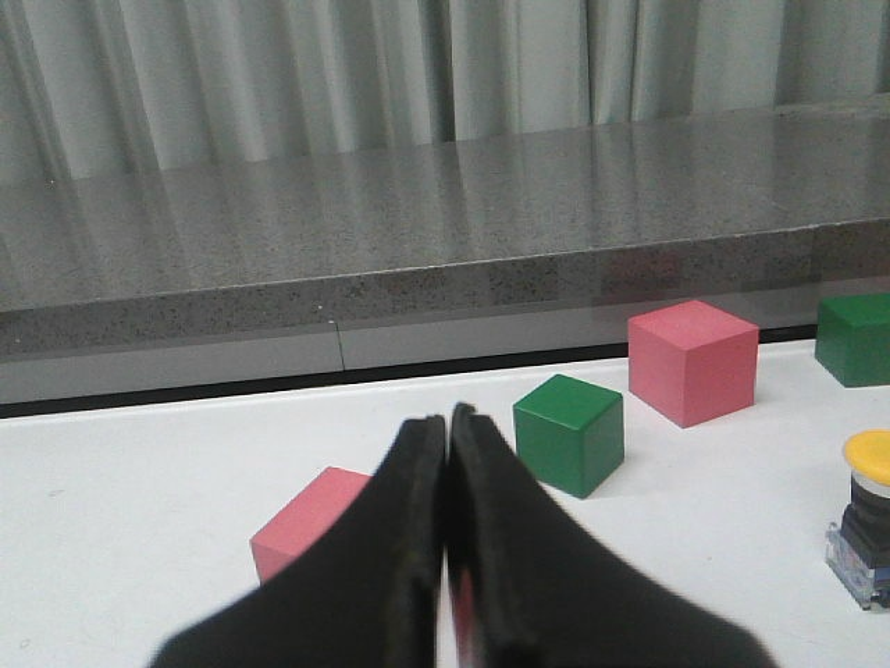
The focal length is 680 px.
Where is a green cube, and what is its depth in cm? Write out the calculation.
Location: (570, 418)
Endpoints: (567, 377), (570, 492)
Size in the image = √((570 − 567)² + (492 − 377)²) = 115 px
Real size ≈ 7.1 cm
Depth = focal length × real size ÷ size in the image = 680 × 7.1 ÷ 115 = 42.0 cm
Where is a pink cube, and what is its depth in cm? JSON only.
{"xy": [690, 348], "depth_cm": 43.9}
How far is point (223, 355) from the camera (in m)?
0.568
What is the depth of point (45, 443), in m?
0.534
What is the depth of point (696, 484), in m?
0.407
